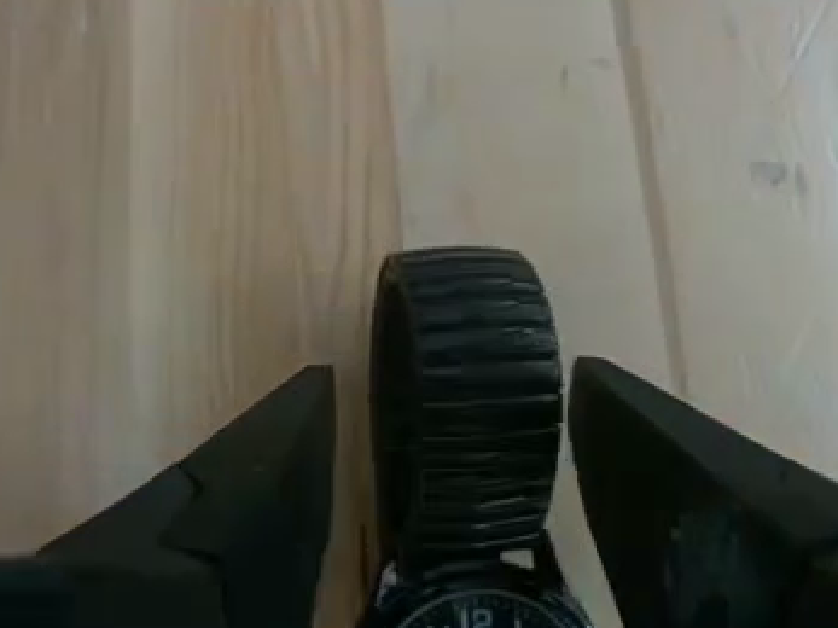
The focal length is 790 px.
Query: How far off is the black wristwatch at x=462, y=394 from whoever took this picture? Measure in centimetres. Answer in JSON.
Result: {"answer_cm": 9.8}
